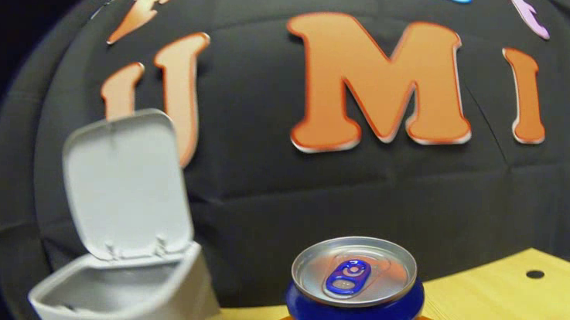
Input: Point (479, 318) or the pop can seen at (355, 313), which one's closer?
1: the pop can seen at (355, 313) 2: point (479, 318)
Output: 1
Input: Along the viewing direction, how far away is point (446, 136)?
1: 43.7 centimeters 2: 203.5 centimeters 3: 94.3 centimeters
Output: 1
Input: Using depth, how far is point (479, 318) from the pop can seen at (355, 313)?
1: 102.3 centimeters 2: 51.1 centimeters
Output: 2
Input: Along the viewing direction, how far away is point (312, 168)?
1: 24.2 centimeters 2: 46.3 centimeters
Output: 2
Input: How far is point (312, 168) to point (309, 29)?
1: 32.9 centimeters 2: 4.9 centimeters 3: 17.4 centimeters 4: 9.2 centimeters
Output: 1
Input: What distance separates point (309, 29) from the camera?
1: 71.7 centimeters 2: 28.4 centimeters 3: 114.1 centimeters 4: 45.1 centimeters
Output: 4
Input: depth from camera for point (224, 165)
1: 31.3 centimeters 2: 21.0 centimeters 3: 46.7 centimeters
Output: 3
